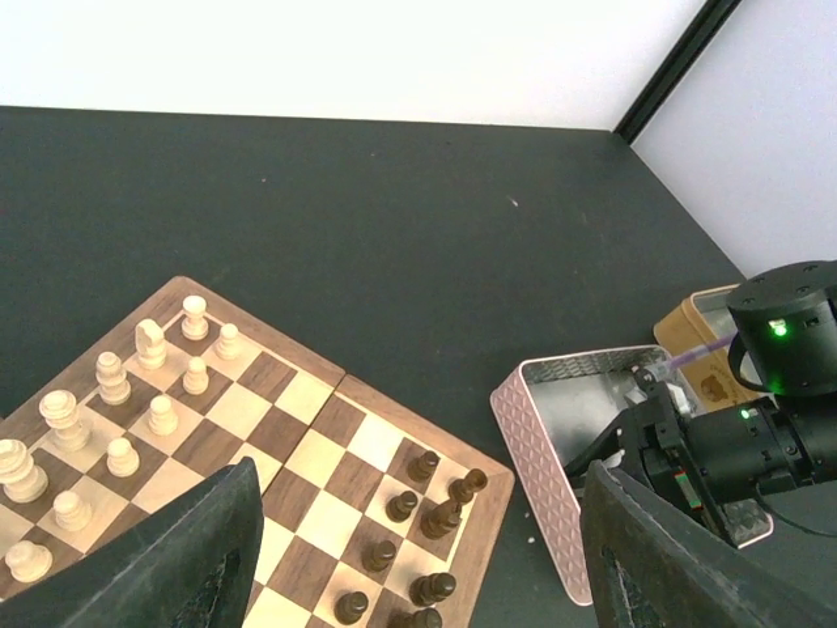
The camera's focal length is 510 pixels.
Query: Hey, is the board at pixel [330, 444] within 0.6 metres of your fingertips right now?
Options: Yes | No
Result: Yes
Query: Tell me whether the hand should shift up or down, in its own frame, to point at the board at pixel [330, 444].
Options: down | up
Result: down
